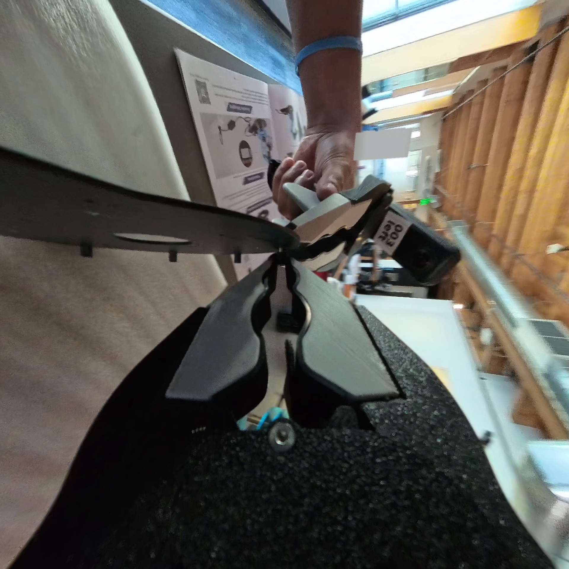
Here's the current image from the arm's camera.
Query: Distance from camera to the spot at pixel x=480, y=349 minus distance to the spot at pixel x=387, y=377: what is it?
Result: 489.0 cm farther.
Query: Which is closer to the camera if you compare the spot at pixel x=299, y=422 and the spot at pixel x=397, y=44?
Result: That would be the spot at pixel x=299, y=422.
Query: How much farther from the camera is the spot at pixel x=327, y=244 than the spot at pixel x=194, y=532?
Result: Roughly 16.8 cm.
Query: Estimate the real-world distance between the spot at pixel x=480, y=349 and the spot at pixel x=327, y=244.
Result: Close to 638.2 cm.
